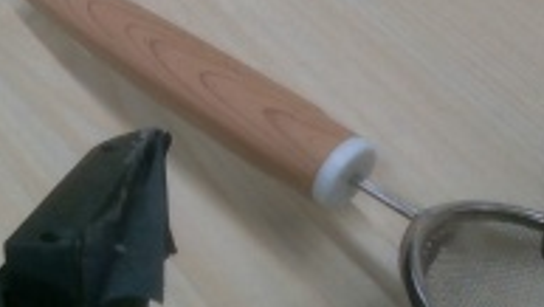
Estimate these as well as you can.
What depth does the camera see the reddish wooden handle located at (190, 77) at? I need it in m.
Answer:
About 0.14 m from the camera.
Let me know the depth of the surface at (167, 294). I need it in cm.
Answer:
Around 15 cm.
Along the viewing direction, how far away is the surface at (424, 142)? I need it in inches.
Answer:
Maybe 6 in.
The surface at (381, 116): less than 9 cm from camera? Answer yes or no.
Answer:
no
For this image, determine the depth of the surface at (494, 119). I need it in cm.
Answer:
The camera is 16 cm from the surface at (494, 119).
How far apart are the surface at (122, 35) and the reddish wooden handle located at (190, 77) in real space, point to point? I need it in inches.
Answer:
1 in
